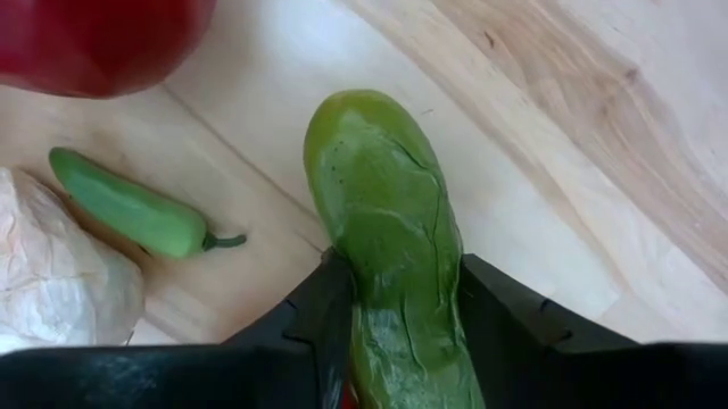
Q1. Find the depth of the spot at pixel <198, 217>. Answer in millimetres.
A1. ~120 mm

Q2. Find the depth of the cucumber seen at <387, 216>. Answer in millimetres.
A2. ~93 mm

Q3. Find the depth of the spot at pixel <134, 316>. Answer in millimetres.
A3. ~118 mm

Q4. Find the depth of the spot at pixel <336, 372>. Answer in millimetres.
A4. ~78 mm

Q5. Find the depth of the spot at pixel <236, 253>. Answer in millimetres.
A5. ~131 mm

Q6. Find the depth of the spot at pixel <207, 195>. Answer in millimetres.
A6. ~125 mm

